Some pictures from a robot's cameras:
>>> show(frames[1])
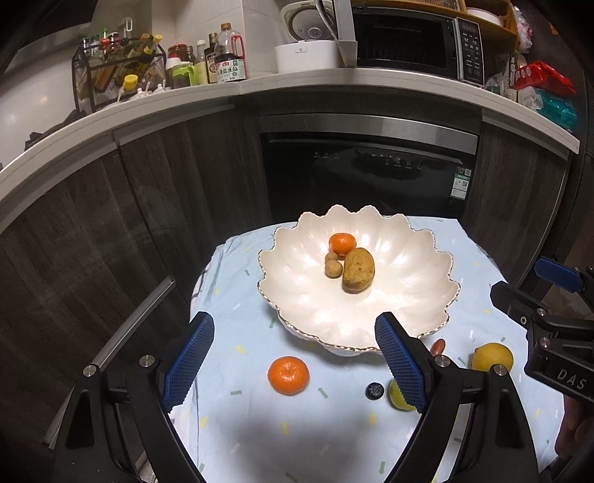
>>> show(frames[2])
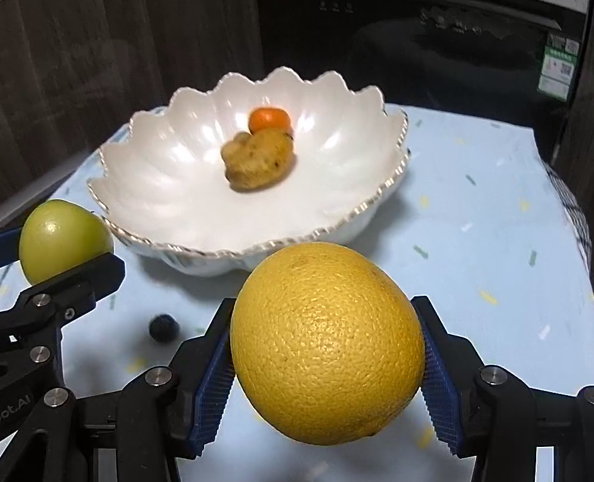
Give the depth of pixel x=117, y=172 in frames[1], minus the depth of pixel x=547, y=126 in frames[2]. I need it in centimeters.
-9.9
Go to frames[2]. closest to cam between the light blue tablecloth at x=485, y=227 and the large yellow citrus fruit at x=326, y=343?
large yellow citrus fruit
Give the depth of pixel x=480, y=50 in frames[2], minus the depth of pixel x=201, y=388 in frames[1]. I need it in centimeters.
17.2
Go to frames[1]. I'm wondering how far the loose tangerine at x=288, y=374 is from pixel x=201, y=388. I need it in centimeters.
11.7
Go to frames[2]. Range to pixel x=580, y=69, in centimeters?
31.6
